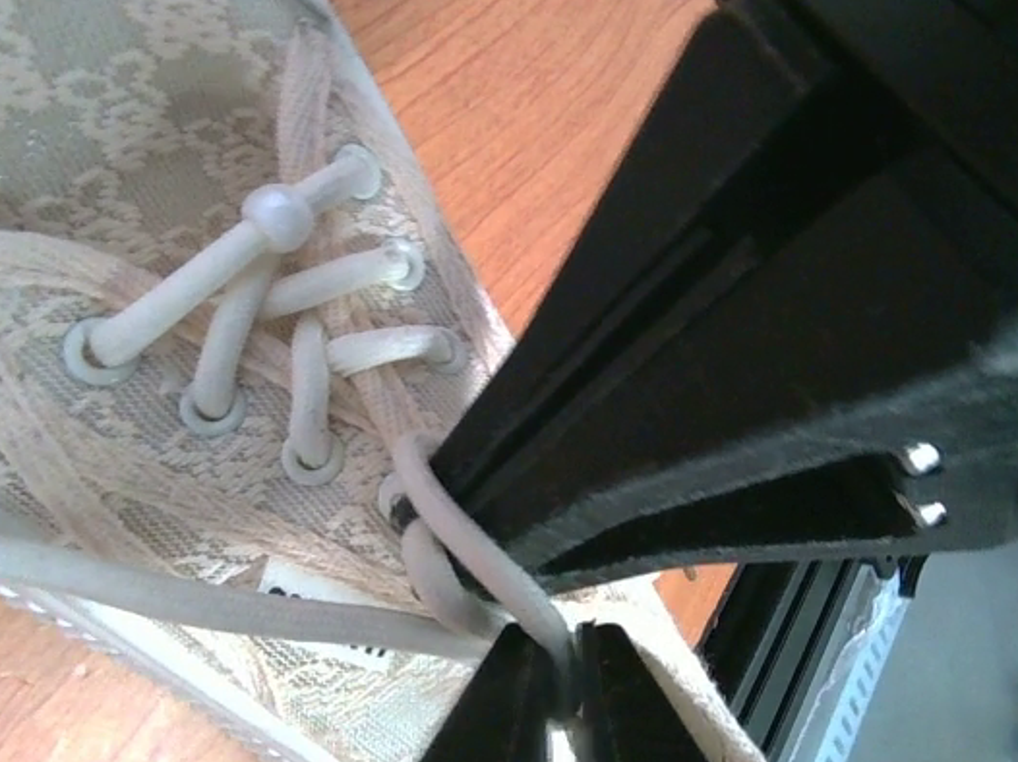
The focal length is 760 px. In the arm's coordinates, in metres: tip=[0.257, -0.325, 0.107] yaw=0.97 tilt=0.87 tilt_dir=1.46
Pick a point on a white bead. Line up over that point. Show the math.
White bead: at (277, 209)
Where the gripper would land: (242, 538)
Error right in the image ≈ -0.018 m (measured in the arm's xy plane; from this camera angle, the point appears right of the landing spot)
Error up in the image ≈ 0.059 m
Image right, in the arm's axes = (cos(yaw), sin(yaw)) = (cos(0.97), sin(0.97)) = (0.565, 0.825)
Image up, in the arm's axes = (-sin(yaw), cos(yaw)) = (-0.825, 0.565)
Move = error right × image right + error up × image up = -0.018 × (0.565, 0.825) + 0.059 × (-0.825, 0.565) = (-0.059, 0.018) m
Goal = tip + move = (0.257, -0.325) + (-0.059, 0.018) = (0.198, -0.307) m
Length of the move = √((-0.059)² + 0.018²) = 0.062 m
Lined up to begin with (within 0.02 m)? 0.062 ≥ 0.02, so no
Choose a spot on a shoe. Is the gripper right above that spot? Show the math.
Shoe: at (204, 352)
Where the gripper would land: (242, 538)
Error right in the image ≈ -0.026 m
Error up in the image ≈ 0.040 m
Image right, in the arm's axes = (cos(yaw), sin(yaw)) = (cos(0.97), sin(0.97)) = (0.565, 0.825)
Image up, in the arm's axes = (-sin(yaw), cos(yaw)) = (-0.825, 0.565)
Move = error right × image right + error up × image up = -0.026 × (0.565, 0.825) + 0.040 × (-0.825, 0.565) = (-0.048, 0.001) m
Goal = tip + move = (0.257, -0.325) + (-0.048, 0.001) = (0.209, -0.324) m
Length of the move = √((-0.048)² + 0.001²) = 0.048 m
Lined up (within 0.02 m)? 0.048 ≥ 0.02, so no
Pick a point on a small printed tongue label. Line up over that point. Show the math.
Small printed tongue label: at (289, 581)
Where the gripper would land: (242, 538)
Error right in the image ≈ -0.016 m (measured in the arm's xy plane; from this camera angle, the point appears right of the landing spot)
Error up in the image ≈ 0.006 m (measured in the arm's xy plane; from this camera angle, the point appears below the landing spot)
Image right, in the arm's axes = (cos(yaw), sin(yaw)) = (cos(0.97), sin(0.97)) = (0.565, 0.825)
Image up, in the arm's axes = (-sin(yaw), cos(yaw)) = (-0.825, 0.565)
Move = error right × image right + error up × image up = -0.016 × (0.565, 0.825) + 0.006 × (-0.825, 0.565) = (-0.014, -0.010) m
Goal = tip + move = (0.257, -0.325) + (-0.014, -0.010) = (0.243, -0.335) m
Length of the move = √((-0.014)² + (-0.010)²) = 0.017 m
Lined up to begin with (within 0.02 m)? 0.017 < 0.02, so yes
